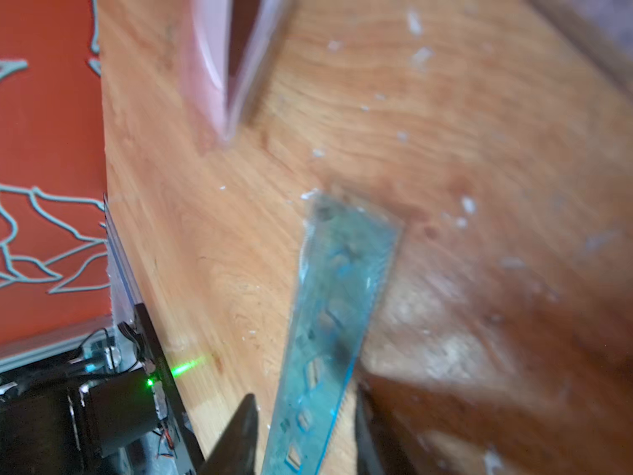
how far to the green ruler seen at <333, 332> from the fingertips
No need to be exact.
1 inch
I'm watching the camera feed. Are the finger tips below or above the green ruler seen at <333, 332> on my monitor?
below
